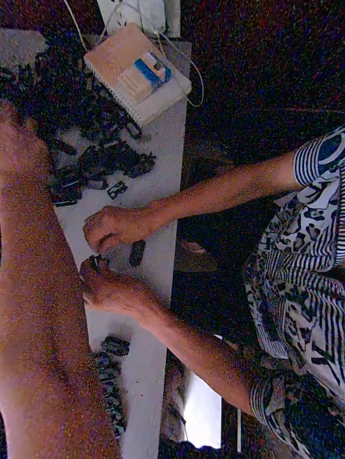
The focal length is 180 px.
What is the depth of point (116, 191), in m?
0.359
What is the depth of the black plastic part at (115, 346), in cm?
32.4
